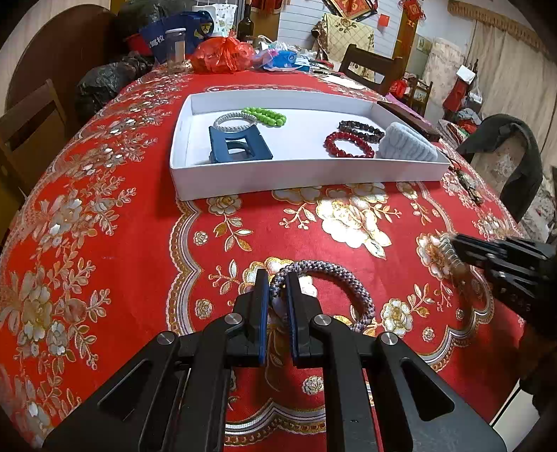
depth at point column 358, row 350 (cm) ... 6.5
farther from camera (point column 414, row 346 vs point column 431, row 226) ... point column 431, row 226
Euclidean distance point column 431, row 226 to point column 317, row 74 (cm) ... 72.0
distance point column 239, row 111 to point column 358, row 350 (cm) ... 33.2
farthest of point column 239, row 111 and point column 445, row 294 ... point column 239, row 111
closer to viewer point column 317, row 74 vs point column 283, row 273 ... point column 283, row 273
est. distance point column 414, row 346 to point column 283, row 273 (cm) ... 10.4
